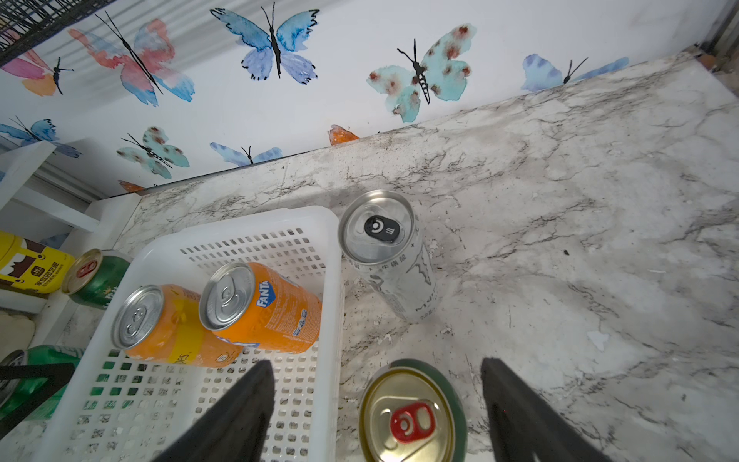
**Question:** Would a robot that believes the gold-topped green can near (96, 273) is further left than the orange can near (260, 310) in this view be mistaken?
**Answer:** no

**Question:** Sweeping a sheet leftward across the whole view, which ends up covered last: the gold-topped green can near (96, 273) or the orange can near (260, 310)?
**Answer:** the gold-topped green can

